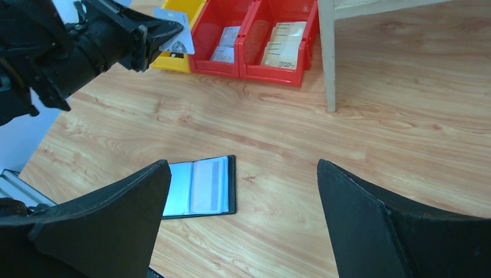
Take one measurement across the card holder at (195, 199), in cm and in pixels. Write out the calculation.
True size ~ 10.1 cm
Edge pixels: (196, 160), (201, 216)
Size in the image = sqrt((201 - 196)**2 + (216 - 160)**2) = 56 px
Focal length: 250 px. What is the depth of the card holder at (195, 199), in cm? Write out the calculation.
Distance from the camera = focal length * true size / size in the image = 250 * 10.1 / 56 = 45.1 cm
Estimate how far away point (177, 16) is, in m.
0.398
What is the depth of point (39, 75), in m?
0.247
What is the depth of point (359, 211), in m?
0.094
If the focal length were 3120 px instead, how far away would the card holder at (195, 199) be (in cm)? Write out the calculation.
Distance from the camera = focal length * true size / size in the image = 3120 * 10.1 / 56 = 562.7 cm
